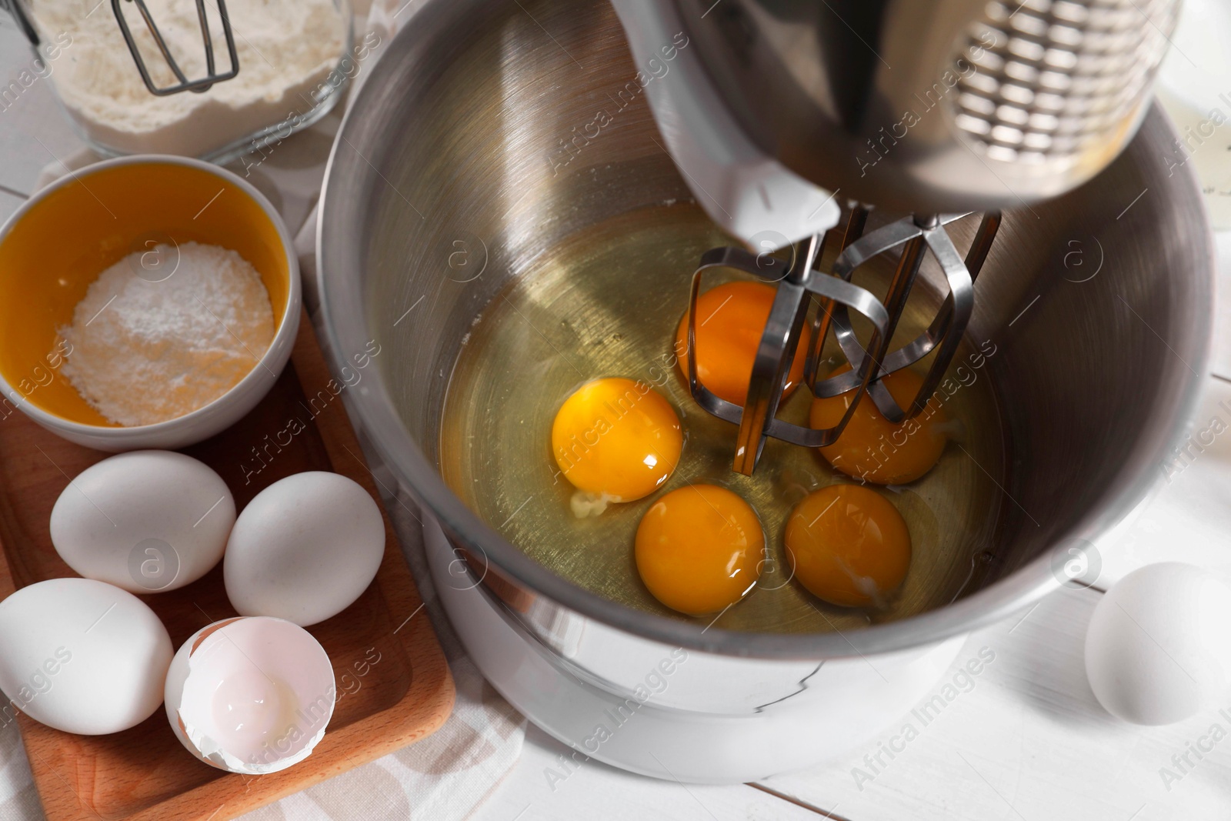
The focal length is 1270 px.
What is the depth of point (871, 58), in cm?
23.0
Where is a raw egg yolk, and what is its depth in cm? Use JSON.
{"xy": [732, 338], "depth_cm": 41.2}
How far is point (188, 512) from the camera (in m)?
0.365
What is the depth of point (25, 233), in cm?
39.9
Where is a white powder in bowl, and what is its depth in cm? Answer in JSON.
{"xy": [166, 334], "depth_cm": 40.5}
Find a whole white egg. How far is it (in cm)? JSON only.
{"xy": [145, 519], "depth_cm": 36.2}
